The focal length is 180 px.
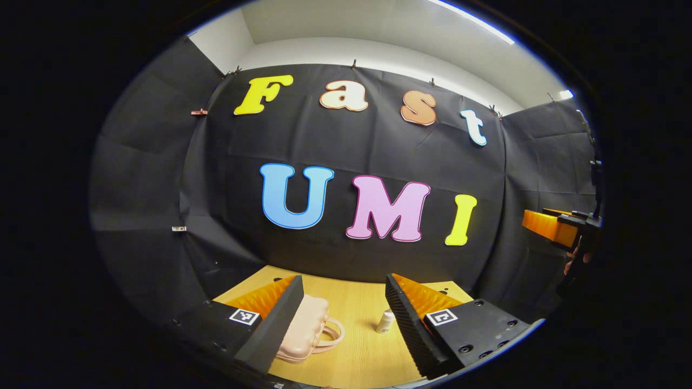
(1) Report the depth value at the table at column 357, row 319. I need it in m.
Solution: 0.529 metres
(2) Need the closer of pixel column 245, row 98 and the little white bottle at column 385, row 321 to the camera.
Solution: the little white bottle at column 385, row 321
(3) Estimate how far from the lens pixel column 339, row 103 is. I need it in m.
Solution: 0.703 metres
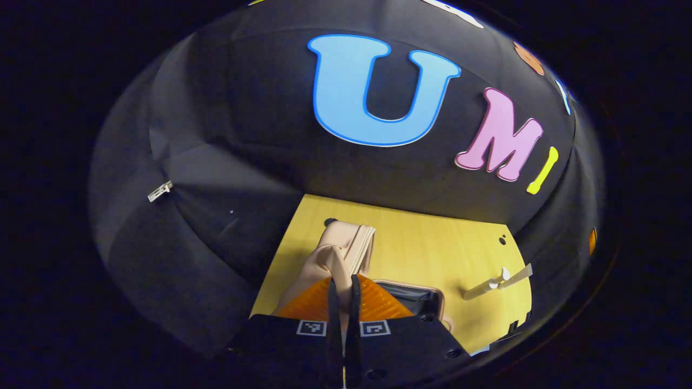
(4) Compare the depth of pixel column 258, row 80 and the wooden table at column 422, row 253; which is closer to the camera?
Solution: pixel column 258, row 80
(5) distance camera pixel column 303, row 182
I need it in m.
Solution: 0.592 metres
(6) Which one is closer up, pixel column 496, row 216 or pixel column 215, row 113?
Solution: pixel column 215, row 113
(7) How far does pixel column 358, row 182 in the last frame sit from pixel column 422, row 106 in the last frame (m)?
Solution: 0.329 metres
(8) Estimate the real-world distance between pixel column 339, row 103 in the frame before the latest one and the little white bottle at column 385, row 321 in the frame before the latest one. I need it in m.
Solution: 0.992 metres
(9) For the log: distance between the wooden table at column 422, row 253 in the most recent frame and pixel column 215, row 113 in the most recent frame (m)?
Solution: 0.825 metres
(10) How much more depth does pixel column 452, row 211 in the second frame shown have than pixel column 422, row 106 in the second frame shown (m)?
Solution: 0.321 metres
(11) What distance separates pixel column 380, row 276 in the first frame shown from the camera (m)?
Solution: 0.811 metres
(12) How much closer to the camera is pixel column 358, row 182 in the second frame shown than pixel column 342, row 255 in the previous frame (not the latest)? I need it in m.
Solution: 0.230 metres
